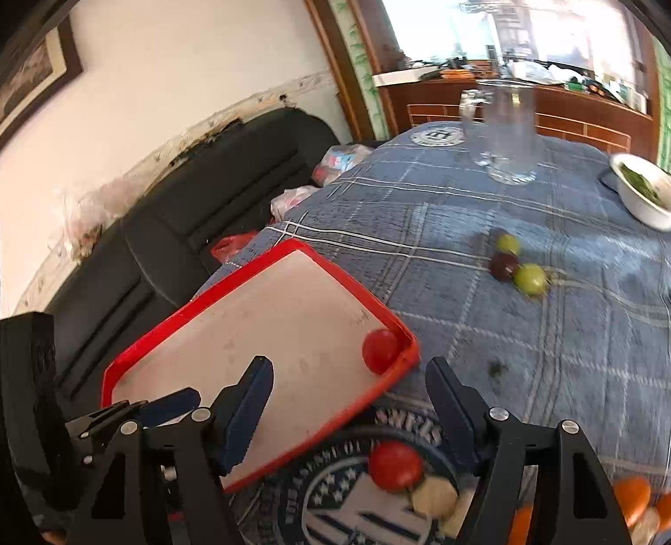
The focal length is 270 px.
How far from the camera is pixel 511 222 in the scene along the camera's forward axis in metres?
0.242

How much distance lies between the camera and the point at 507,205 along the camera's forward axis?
10.89 inches

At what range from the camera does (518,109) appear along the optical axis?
23.8cm

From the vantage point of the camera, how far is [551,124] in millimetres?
617

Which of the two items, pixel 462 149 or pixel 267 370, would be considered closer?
pixel 267 370

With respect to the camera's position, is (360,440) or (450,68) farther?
(450,68)

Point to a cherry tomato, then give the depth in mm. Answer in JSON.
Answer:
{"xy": [380, 351], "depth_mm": 172}

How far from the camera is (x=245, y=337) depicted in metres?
0.247

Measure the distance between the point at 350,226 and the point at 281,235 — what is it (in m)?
0.098

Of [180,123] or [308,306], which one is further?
[180,123]

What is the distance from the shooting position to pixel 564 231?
212 millimetres

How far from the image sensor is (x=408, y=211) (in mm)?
284

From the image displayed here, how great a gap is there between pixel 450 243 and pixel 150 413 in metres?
0.305

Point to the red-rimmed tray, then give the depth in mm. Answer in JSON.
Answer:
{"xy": [165, 335], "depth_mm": 262}

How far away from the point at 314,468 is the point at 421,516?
0.256ft

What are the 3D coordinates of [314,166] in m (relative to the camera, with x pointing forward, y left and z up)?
(1.146, 0.095, 0.476)

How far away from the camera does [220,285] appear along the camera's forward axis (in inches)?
11.10

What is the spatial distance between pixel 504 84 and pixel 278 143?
0.994 m

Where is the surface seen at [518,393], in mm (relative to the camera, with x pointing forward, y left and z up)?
(137, -123, -80)
